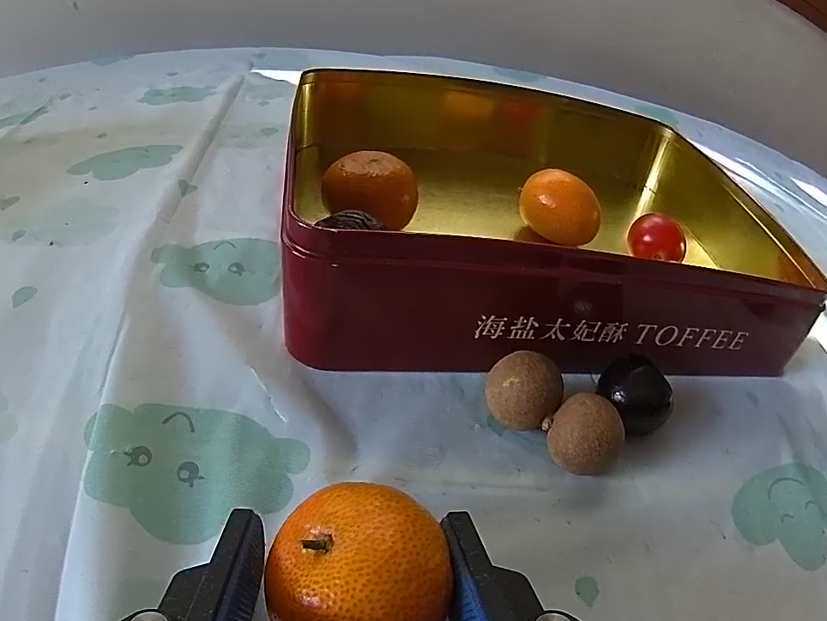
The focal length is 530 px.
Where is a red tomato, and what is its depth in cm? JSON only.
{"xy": [654, 237], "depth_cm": 20.9}
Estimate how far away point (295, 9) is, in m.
0.508
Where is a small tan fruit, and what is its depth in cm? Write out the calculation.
Location: (525, 388)
Edge pixels: (496, 363), (548, 415)
Span in pixels = √((548 - 496)² + (415 - 363)²) = 74 px
Real span ≈ 2.2 cm
Distance from the camera = focal length × real span / span in pixels = 530 × 2.2 / 74 = 15.8 cm
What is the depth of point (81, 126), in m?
0.314
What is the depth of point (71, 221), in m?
0.225
